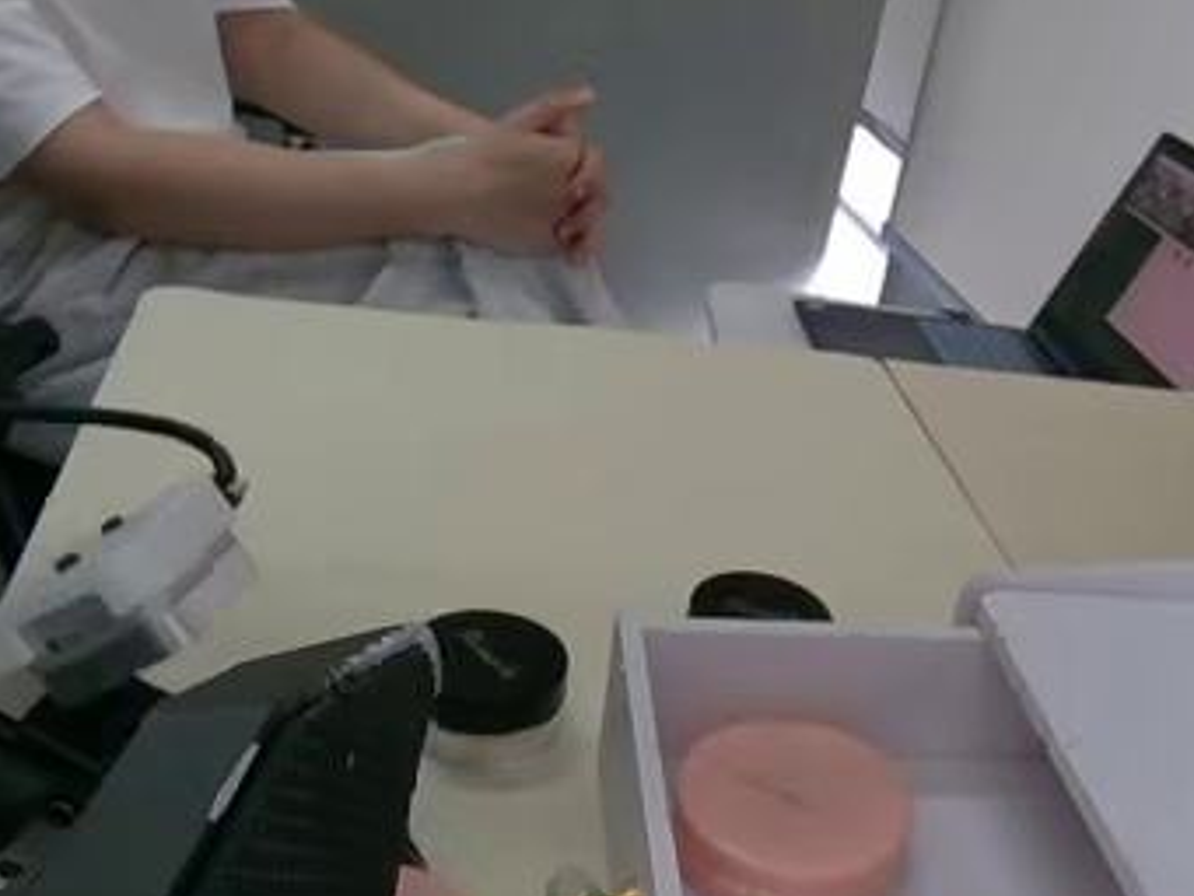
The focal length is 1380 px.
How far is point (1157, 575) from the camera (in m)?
0.35
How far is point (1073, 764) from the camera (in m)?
0.29
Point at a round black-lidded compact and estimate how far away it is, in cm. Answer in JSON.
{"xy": [747, 589], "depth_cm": 49.0}
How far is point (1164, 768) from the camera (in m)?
0.29
